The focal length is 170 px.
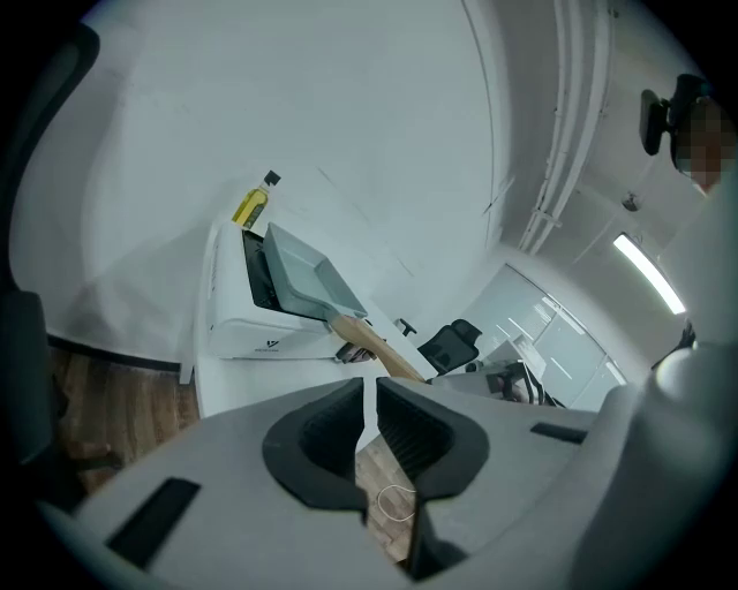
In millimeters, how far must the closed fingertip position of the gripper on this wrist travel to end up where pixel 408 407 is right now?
38

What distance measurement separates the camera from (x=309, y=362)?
273mm

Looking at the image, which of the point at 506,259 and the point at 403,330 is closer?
the point at 403,330

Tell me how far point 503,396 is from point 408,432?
0.135 metres

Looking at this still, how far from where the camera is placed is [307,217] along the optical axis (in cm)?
56.1

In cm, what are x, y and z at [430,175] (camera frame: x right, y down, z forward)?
(30.8, -61.7, 76.3)

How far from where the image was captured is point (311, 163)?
0.445 meters

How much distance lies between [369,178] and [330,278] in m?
0.482

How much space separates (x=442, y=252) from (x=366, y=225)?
2.976 ft

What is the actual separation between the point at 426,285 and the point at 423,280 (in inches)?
4.77

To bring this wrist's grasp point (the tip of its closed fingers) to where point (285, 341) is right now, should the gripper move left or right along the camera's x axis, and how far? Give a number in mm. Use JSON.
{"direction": "left", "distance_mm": 109}

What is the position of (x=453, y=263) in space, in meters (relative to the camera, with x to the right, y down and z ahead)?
(0.875, -0.341, 1.714)

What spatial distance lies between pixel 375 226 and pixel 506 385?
77.5 centimetres

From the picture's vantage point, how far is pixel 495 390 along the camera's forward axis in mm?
138

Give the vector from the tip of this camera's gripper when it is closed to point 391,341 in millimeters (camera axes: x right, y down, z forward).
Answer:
(81, 143, 612)

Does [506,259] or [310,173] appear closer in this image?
[310,173]

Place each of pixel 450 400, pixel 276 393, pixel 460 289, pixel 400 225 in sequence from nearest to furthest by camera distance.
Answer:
pixel 450 400 → pixel 276 393 → pixel 400 225 → pixel 460 289

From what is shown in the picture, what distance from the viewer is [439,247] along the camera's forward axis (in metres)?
1.311

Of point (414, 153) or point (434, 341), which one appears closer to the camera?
point (414, 153)

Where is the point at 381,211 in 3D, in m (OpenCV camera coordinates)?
(0.048, -0.383, 0.742)

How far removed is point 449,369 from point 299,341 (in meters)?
1.609

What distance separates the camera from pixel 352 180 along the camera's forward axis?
1.852 feet

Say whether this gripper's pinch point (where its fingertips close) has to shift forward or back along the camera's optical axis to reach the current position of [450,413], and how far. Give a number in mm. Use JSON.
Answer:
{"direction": "back", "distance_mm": 50}

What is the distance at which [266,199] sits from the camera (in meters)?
0.373

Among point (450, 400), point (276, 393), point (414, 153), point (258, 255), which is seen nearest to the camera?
point (450, 400)

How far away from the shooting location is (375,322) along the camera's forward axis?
0.774 meters

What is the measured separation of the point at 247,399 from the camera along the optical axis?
0.149 metres
